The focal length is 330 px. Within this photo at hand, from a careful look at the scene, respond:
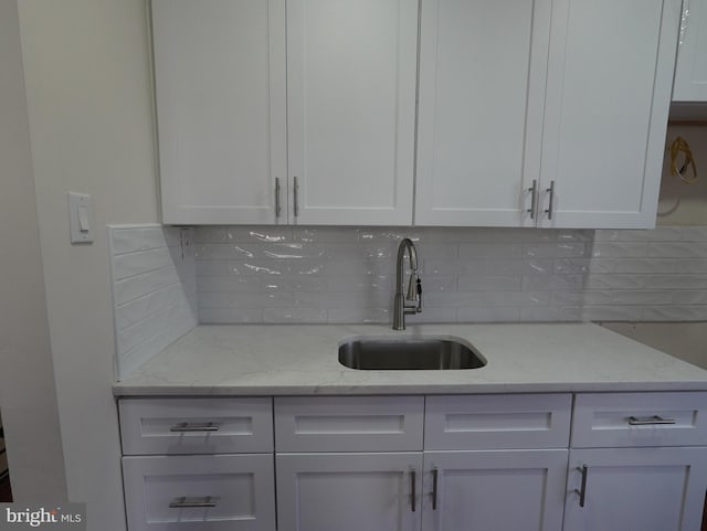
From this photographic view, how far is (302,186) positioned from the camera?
1.18m

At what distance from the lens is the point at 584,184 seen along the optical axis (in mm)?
1215

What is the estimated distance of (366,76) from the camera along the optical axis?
3.72 ft

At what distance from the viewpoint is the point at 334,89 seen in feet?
3.72

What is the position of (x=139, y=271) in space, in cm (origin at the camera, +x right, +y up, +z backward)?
(-69, -2, -106)

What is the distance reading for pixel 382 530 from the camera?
3.38 feet

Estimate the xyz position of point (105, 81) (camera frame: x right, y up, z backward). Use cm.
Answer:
(-68, 51, -90)

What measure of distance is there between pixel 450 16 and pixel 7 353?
1.55m

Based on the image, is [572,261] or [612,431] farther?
[572,261]

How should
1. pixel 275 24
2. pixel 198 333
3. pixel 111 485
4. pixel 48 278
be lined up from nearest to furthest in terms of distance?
1. pixel 48 278
2. pixel 111 485
3. pixel 275 24
4. pixel 198 333

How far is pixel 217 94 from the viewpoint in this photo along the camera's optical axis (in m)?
1.13

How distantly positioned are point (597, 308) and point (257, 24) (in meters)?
1.87

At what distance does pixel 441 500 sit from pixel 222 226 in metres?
1.33

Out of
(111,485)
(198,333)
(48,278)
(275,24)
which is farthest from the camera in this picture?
(198,333)

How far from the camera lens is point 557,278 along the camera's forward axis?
1.56m

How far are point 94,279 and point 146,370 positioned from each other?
34cm

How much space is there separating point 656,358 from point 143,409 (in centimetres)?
169

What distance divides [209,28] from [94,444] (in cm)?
129

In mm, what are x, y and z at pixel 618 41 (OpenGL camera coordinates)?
(919, 779, -1143)

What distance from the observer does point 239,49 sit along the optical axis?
43.5 inches

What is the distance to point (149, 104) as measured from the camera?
1.13m

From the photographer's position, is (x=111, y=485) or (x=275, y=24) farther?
(x=275, y=24)
